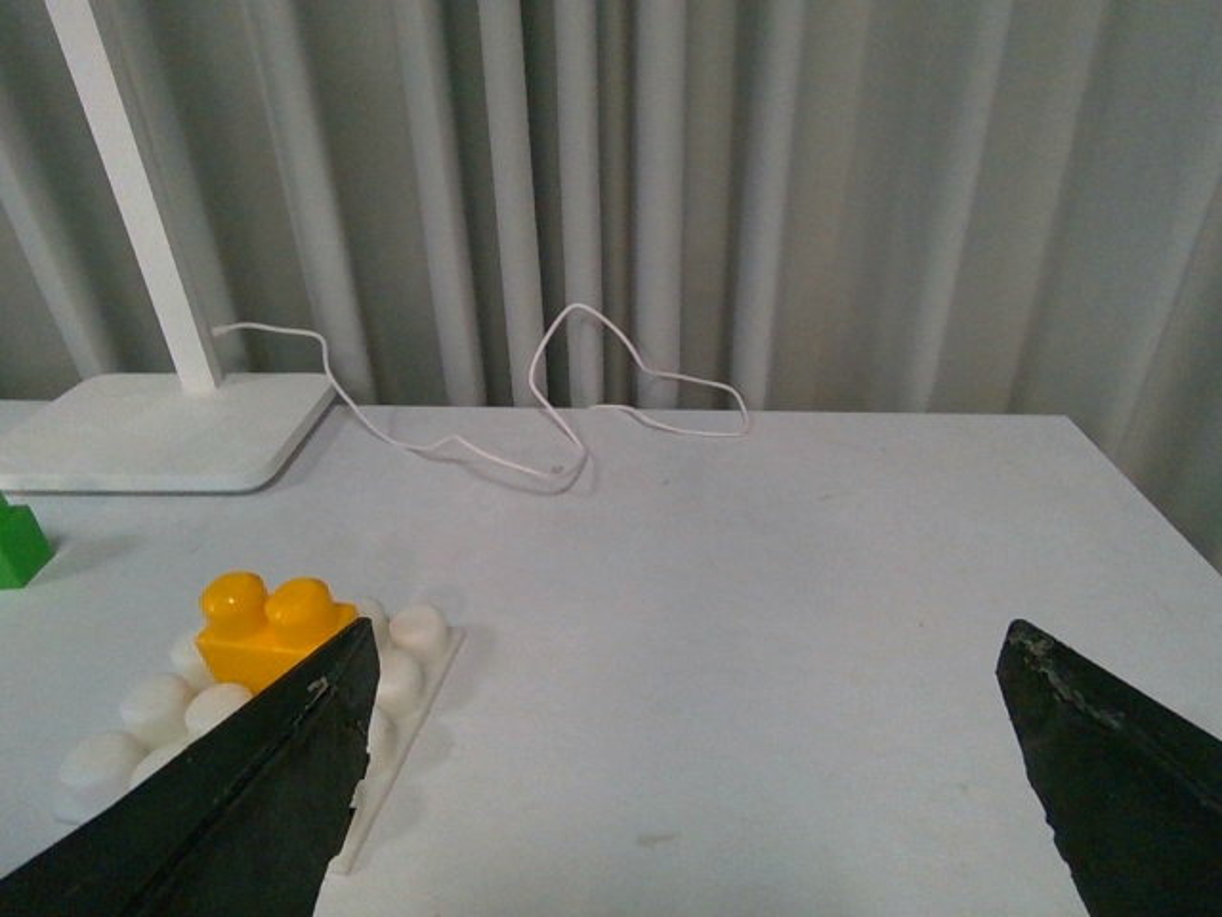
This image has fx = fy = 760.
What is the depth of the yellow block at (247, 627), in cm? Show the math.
True span ≈ 5.5 cm
Edge pixels: (206, 660), (311, 579)
Apparent span = sqrt((311 - 206)^2 + (660 - 579)^2) = 133 px
Distance = focal length * true span / apparent span = 760 * 5.5 / 133 = 31.4 cm
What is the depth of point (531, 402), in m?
0.617
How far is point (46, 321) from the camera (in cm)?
63.8
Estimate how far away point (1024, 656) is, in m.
0.094
